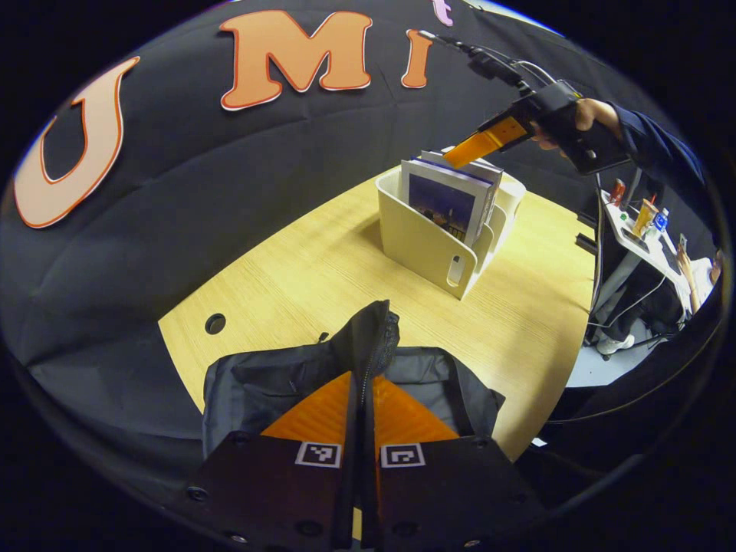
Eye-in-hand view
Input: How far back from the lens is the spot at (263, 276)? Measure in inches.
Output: Looks like 21.4 inches.
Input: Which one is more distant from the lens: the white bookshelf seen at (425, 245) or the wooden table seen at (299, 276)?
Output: The wooden table, by depth.
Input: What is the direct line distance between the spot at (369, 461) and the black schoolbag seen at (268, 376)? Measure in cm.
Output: I get 32.4 centimeters.
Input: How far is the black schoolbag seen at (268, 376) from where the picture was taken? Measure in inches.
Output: About 12.8 inches.
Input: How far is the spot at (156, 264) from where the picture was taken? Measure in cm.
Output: 38.9 centimeters, roughly.
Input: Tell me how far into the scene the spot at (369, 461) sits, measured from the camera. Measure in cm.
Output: It's 6.1 centimeters away.
